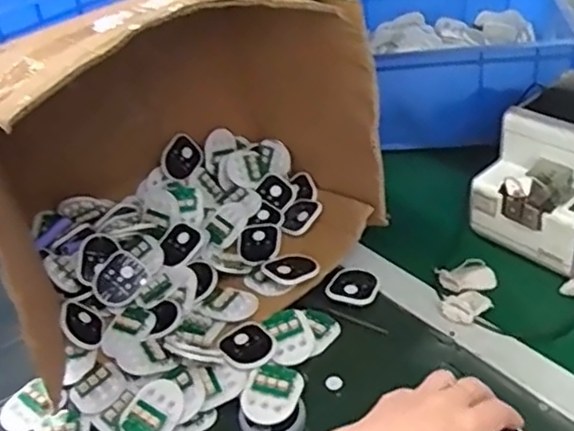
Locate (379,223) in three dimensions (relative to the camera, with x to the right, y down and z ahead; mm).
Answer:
(98, 8, 689)

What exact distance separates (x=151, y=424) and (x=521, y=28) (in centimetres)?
78.1

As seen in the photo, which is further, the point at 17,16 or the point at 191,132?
the point at 17,16

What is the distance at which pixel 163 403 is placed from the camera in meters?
0.555

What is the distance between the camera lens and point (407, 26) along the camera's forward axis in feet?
3.327

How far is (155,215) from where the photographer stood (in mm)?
744

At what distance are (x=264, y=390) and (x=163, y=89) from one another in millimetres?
346

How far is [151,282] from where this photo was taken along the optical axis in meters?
0.672

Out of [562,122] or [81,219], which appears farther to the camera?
[81,219]

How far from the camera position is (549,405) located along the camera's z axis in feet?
1.774

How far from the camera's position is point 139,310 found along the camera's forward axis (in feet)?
2.131

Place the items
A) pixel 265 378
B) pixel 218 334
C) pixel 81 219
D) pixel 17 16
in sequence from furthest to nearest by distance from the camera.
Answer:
1. pixel 17 16
2. pixel 81 219
3. pixel 218 334
4. pixel 265 378

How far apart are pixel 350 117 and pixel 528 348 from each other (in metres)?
0.273

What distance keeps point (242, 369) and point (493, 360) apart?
224 mm

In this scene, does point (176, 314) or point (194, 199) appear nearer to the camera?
point (176, 314)

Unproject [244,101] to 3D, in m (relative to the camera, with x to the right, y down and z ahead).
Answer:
(-0.054, -0.142, 0.788)

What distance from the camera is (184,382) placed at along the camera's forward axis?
0.571 metres

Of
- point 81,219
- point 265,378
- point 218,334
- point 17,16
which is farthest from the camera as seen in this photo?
point 17,16

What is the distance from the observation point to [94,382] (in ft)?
1.954

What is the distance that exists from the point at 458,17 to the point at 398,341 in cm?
62.3

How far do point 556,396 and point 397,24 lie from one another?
0.655 m

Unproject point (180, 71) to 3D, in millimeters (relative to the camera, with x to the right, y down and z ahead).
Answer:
(-118, -159, 692)

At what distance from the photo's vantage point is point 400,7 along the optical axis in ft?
3.381
